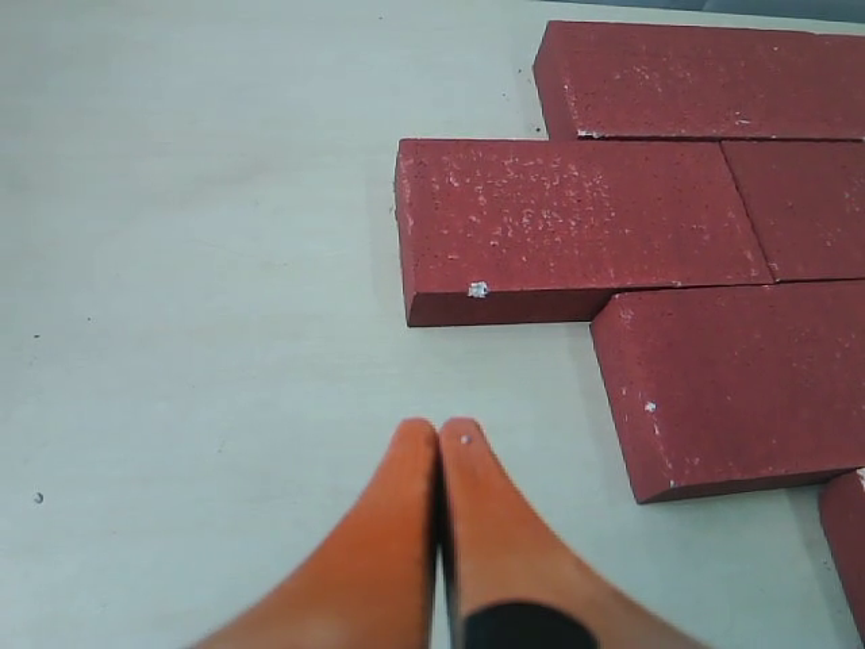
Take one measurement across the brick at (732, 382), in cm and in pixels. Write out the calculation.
Physical size ≈ 12.4 cm
Endpoints: (727, 288), (739, 491)
Size in pixels = √((739 − 727)² + (491 − 288)²) = 203 px
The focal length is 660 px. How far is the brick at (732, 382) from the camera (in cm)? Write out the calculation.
Distance from the camera = focal length × physical size / size in pixels = 660 × 12.4 / 203 = 40.3 cm
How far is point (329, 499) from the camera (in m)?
0.380
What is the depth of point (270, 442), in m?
0.391
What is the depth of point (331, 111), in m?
0.518
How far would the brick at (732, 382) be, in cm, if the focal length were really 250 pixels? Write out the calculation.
Distance from the camera = focal length × physical size / size in pixels = 250 × 12.4 / 203 = 15.3 cm
